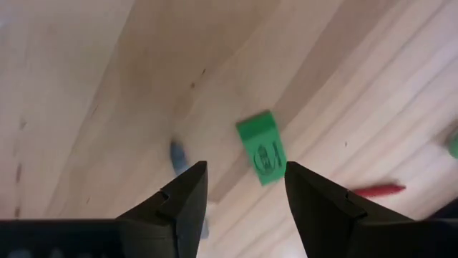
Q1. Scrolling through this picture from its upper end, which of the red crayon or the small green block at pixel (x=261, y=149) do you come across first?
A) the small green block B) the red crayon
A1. A)

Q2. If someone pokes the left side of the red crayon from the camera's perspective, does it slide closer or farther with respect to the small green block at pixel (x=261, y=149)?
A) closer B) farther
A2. B)

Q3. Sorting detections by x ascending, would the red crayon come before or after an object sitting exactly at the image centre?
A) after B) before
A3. A)

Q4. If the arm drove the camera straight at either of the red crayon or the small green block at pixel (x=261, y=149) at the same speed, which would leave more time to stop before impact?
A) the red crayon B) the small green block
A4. A)

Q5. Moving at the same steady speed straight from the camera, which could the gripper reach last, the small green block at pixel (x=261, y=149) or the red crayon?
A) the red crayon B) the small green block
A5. A)

